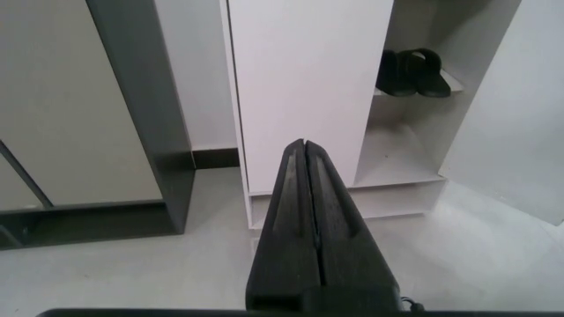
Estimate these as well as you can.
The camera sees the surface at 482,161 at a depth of 64cm.
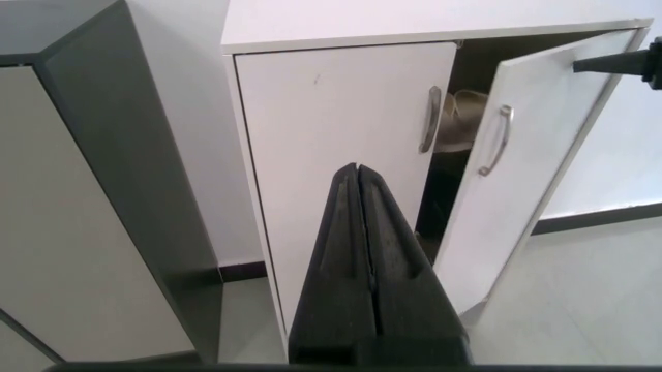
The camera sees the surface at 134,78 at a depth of 55cm.
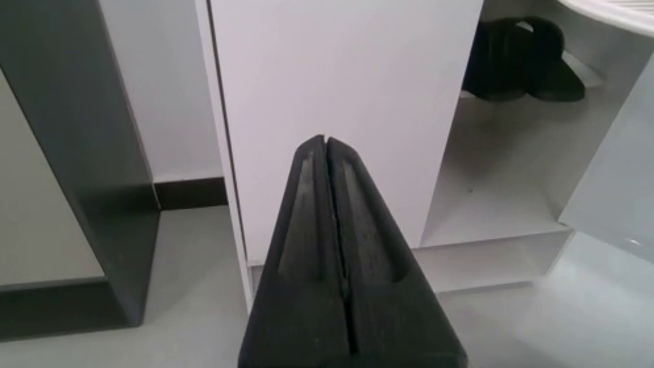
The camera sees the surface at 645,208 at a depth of 60cm.
